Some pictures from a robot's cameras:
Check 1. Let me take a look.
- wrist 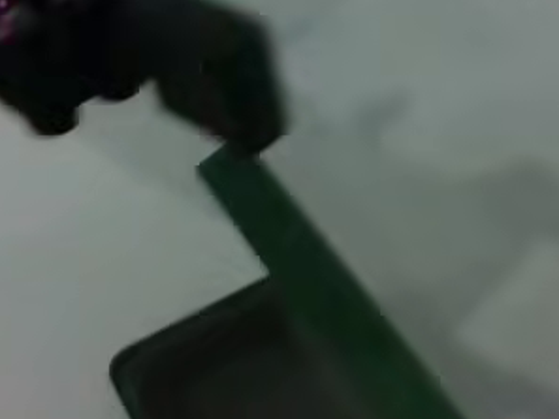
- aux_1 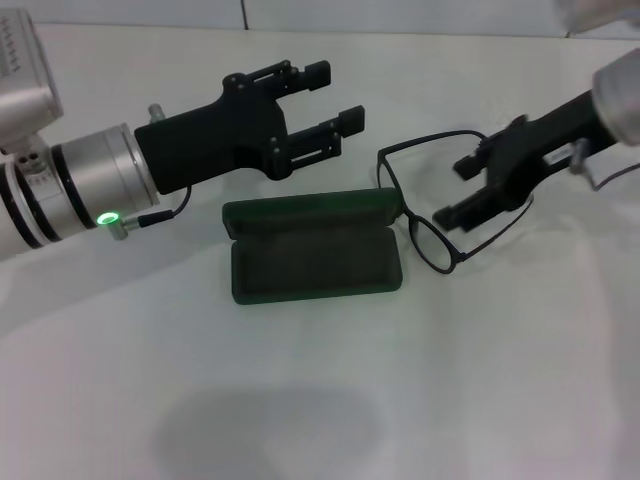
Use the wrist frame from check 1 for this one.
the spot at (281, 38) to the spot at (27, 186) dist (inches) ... 4.6
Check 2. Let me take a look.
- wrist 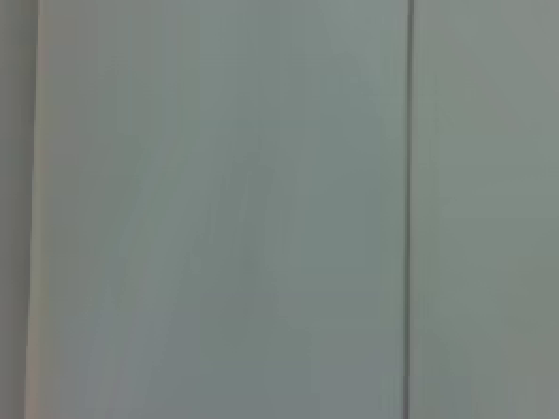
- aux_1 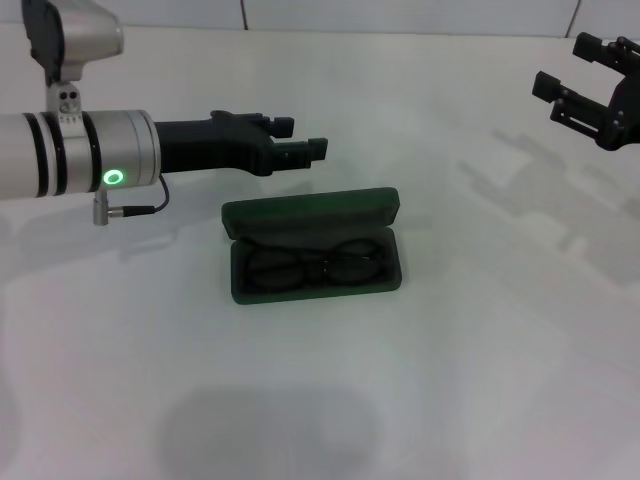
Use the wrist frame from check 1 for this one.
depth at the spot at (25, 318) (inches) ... 15.4
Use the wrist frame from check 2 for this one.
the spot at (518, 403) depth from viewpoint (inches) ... 19.7
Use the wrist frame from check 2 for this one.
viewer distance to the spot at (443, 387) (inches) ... 21.2
